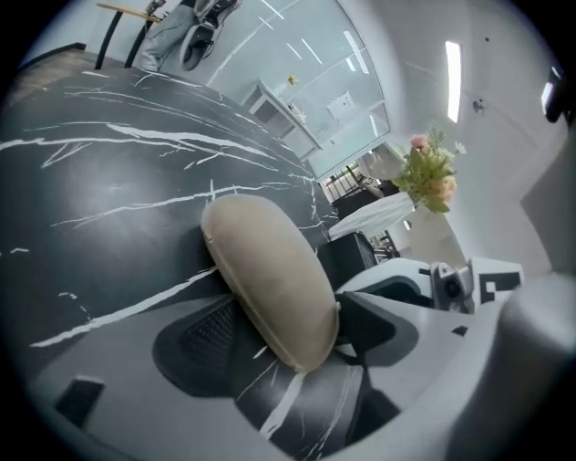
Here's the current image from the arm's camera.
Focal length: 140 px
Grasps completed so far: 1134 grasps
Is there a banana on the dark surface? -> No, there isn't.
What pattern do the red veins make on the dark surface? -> The veins are white, not red.
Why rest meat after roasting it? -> Resting lets the juices settle back through the meat, so it stays moist when cut.
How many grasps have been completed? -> 1134 grasps have been completed.
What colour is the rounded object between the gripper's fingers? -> It is beige.
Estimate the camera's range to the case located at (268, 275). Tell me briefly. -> 7.8 cm or so.
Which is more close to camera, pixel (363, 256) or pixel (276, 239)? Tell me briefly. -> Pixel (276, 239).
